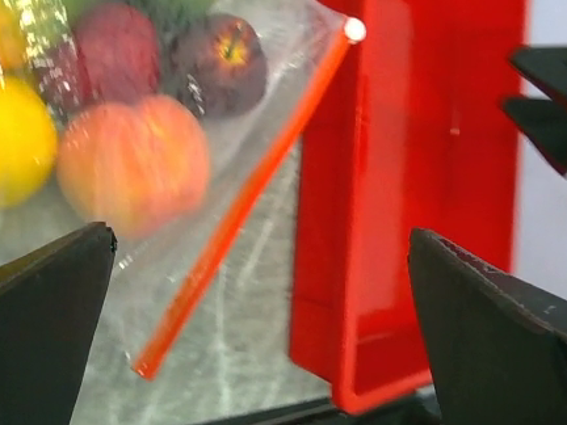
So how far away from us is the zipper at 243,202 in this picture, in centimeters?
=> 28.3
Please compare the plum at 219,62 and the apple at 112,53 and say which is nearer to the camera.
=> apple
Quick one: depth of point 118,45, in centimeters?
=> 23.0
